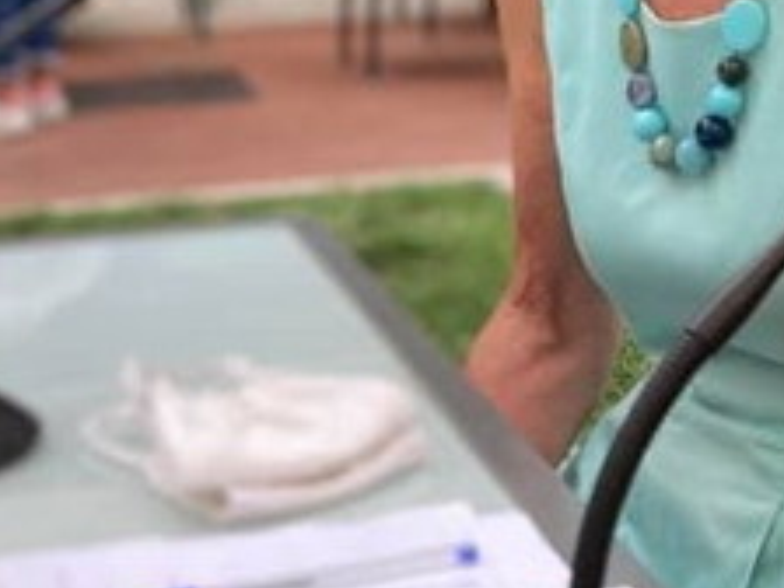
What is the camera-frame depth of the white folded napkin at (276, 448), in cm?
146.2
